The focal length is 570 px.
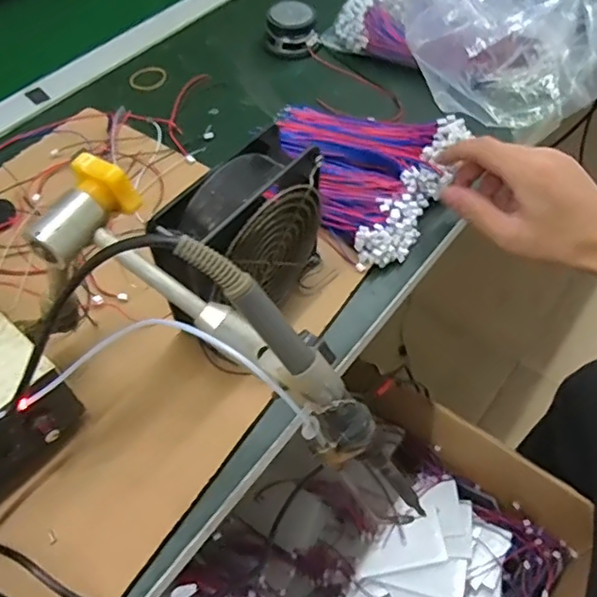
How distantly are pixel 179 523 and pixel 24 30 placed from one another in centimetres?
104.7

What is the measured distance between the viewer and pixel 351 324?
1.394 feet

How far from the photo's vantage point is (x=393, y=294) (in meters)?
0.446

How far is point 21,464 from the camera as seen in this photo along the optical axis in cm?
35.0

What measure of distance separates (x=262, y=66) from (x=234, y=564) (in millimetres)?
524

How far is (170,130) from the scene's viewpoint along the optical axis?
53.9 centimetres

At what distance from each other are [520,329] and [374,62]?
81.6 centimetres

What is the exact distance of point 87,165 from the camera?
0.280m

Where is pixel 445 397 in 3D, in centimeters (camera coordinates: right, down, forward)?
(33.3, 22.3, 127.4)

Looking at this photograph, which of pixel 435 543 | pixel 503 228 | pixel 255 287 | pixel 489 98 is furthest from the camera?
pixel 435 543

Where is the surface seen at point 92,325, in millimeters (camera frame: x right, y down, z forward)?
(-149, 20, 418)

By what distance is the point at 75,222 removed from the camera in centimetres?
27.2

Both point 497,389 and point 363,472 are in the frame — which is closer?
point 363,472

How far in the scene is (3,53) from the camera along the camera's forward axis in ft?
3.428

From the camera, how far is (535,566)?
0.625m

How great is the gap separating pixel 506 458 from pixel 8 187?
22.05 inches

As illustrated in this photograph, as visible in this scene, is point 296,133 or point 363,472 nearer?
point 296,133

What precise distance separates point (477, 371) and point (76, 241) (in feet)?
3.725

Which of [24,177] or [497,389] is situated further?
[497,389]

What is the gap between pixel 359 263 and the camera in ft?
1.463

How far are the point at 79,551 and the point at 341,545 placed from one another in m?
0.408

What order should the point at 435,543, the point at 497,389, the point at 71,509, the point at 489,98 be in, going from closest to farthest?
1. the point at 71,509
2. the point at 489,98
3. the point at 435,543
4. the point at 497,389

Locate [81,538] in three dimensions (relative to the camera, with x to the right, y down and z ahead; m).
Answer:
(-0.127, 0.141, 0.339)
